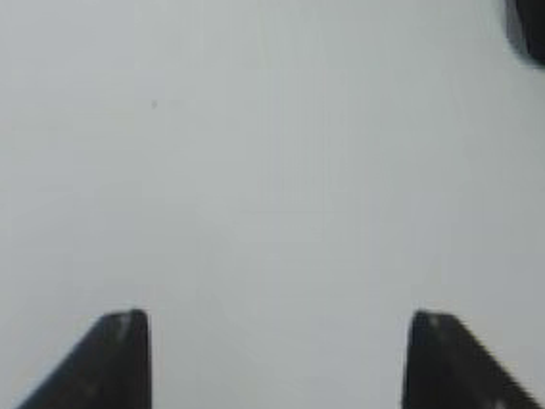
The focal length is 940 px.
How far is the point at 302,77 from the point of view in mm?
475

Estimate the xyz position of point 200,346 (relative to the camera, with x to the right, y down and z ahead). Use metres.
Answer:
(-0.029, 0.056, 0.381)

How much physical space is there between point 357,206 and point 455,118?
0.07 metres

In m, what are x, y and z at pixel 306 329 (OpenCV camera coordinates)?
(0.014, 0.050, 0.387)

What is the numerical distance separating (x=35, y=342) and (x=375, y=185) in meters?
0.16

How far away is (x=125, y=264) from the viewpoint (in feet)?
1.33

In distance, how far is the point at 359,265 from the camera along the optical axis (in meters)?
0.41

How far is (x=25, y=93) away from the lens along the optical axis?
46.7 cm

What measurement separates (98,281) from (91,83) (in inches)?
4.67

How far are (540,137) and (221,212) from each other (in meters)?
0.16

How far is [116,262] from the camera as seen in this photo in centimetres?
40.5

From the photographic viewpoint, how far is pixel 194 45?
48.9 centimetres

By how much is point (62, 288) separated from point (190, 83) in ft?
0.43

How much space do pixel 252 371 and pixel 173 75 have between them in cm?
17.0

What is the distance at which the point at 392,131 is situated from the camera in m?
0.45

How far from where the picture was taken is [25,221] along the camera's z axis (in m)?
0.42

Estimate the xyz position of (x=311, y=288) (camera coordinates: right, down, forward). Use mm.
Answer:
(16, 35, 398)

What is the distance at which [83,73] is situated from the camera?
18.69 inches
